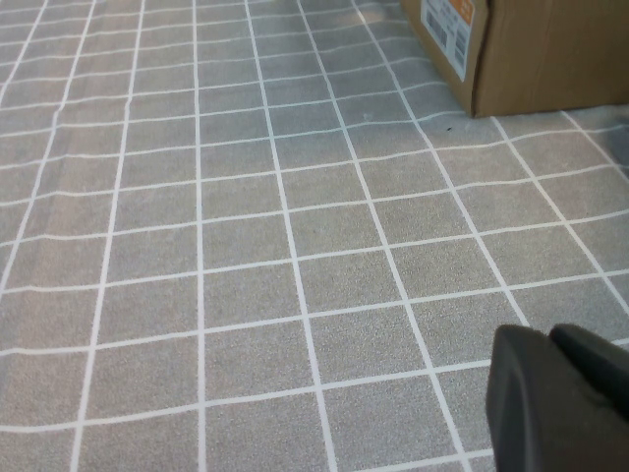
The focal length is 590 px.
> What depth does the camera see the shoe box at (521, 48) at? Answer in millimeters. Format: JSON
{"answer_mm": 361}
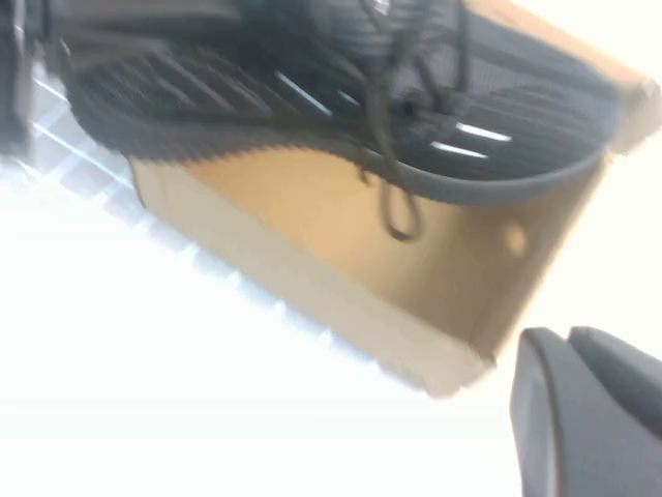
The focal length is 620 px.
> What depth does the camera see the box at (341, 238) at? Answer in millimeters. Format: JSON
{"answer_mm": 558}
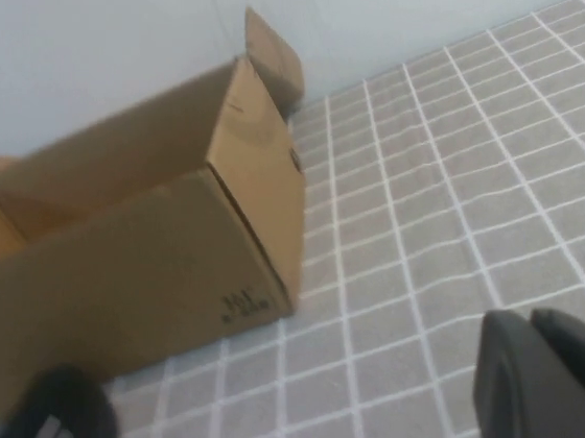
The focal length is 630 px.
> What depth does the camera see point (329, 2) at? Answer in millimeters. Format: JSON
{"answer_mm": 721}
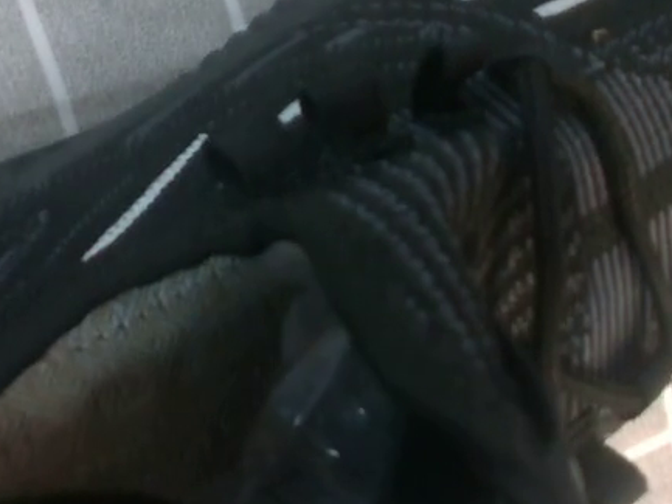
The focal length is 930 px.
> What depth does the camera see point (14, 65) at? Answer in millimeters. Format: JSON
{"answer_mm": 174}
